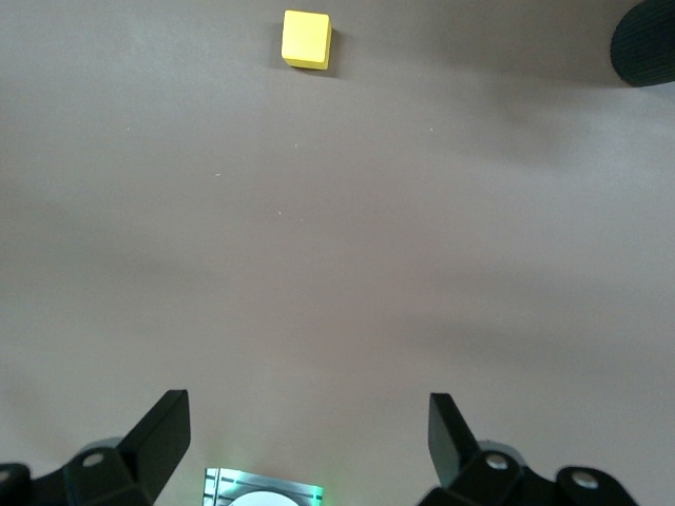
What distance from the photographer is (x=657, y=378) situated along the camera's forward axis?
593mm

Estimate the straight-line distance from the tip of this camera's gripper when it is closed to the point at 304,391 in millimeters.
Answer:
488

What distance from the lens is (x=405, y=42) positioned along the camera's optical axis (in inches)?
19.59

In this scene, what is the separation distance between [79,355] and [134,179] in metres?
0.297

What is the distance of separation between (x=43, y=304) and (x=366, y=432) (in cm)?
53.0

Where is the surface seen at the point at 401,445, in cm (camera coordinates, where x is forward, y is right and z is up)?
(64.1, 9.7, -30.1)

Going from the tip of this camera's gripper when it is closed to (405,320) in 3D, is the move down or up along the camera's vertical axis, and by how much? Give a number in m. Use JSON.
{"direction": "down", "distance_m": 0.036}

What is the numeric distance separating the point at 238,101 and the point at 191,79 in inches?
2.60

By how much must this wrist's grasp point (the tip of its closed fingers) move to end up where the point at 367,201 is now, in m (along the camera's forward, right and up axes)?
(0.384, 0.048, 0.131)

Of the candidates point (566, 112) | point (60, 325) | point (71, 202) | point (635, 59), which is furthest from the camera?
point (60, 325)

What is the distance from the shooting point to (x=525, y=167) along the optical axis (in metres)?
0.528

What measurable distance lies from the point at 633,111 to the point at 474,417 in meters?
0.474

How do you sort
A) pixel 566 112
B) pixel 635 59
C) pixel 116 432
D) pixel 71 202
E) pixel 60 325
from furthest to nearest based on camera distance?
pixel 116 432
pixel 60 325
pixel 71 202
pixel 566 112
pixel 635 59

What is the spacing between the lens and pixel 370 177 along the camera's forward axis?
540mm

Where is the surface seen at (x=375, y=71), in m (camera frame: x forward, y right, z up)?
(0.507, 0.045, 0.229)

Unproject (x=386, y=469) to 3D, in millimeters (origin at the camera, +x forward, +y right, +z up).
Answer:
(654, 75, -347)

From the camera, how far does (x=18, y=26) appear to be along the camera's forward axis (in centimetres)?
51.3

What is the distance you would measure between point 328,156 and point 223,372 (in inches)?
14.23

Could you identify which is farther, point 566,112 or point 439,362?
point 439,362

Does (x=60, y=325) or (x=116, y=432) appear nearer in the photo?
(x=60, y=325)

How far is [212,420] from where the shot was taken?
2.120 feet

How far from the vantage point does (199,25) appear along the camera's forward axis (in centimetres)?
50.3

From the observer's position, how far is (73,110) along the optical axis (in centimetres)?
53.6

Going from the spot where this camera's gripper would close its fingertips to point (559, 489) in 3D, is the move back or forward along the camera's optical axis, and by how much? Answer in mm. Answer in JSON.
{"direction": "back", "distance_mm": 68}

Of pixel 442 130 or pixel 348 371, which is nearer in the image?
pixel 442 130

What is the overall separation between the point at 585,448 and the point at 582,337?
190mm

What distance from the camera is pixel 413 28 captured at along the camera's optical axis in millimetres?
493
